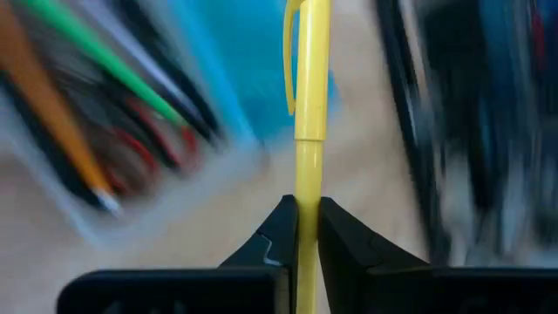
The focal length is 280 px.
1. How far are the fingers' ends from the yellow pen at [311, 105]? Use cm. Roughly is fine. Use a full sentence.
The Euclidean distance from the gripper fingertips to the yellow pen at [311, 105] is 4 cm.
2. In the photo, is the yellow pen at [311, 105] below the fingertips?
No.
